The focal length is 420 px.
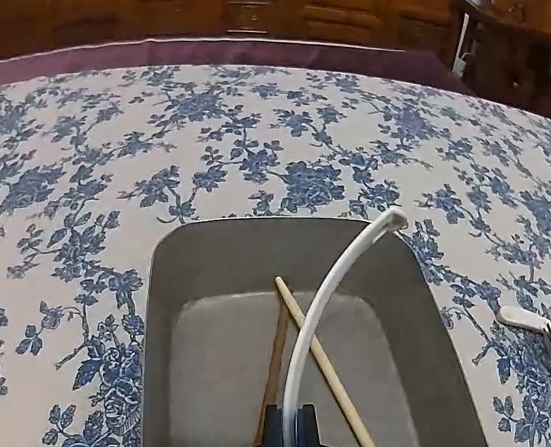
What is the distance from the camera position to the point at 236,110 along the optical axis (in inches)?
16.59

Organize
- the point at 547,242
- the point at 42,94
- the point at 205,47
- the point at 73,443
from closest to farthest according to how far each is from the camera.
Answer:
the point at 73,443 → the point at 547,242 → the point at 42,94 → the point at 205,47

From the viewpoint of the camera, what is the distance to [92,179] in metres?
0.32

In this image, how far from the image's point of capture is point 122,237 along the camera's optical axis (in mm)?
264

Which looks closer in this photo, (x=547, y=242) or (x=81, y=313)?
(x=81, y=313)

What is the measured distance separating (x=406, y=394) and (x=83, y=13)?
1235 millimetres

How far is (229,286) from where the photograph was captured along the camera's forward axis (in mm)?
225

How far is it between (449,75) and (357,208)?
0.88 meters

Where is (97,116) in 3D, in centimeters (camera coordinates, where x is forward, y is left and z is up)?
(40.4, 18.4, 12.0)

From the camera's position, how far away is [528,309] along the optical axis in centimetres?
24.7

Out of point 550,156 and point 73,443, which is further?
point 550,156

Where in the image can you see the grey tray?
(162, 328)

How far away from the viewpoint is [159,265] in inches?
7.20

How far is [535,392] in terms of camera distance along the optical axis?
0.646ft

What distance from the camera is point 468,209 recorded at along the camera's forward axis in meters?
0.33

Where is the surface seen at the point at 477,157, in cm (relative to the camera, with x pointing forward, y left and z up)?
(40.8, -21.2, 7.9)

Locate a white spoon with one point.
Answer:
(325, 294)

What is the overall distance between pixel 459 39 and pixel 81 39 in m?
1.05

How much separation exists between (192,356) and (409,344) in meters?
0.11

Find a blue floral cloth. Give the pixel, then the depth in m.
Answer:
(19, 260), 0.242 m
